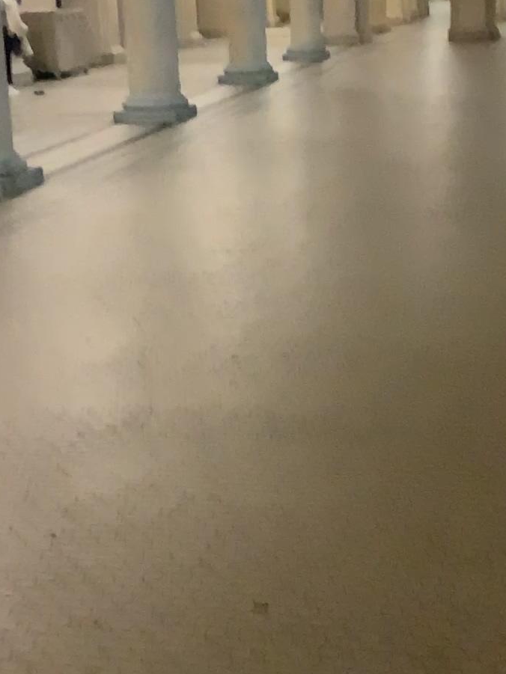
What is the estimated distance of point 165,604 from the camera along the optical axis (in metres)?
3.00

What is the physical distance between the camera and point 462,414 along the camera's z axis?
411 cm

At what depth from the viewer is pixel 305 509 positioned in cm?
348

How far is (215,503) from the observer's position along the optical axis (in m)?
3.55

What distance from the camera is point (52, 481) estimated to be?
12.3 ft

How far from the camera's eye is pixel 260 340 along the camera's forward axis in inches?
196

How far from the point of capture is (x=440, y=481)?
3610 millimetres

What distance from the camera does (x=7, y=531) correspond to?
11.2 ft
